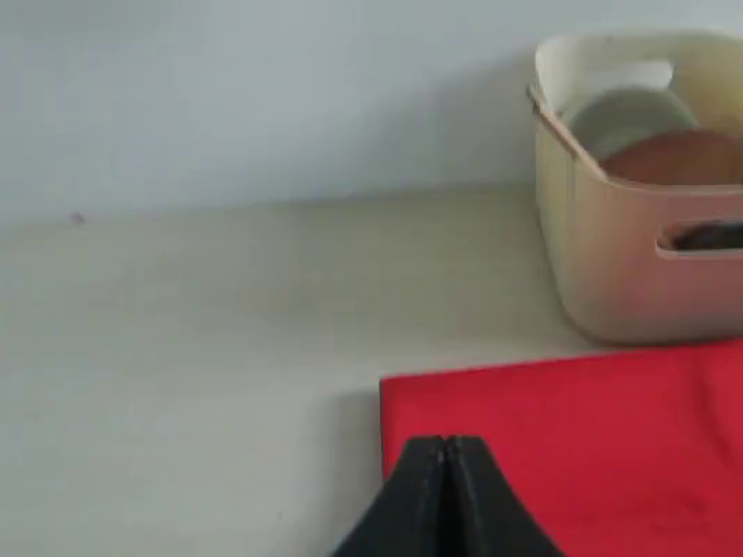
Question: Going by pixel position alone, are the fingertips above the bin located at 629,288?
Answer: no

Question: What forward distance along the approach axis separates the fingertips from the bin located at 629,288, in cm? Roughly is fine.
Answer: 32 cm

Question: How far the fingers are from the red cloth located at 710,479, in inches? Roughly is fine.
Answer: 13 in

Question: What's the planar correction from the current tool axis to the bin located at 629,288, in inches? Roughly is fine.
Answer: 5 in right; 3 in down

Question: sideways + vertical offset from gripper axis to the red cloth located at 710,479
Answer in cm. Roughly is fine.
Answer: 15 cm right; 16 cm down

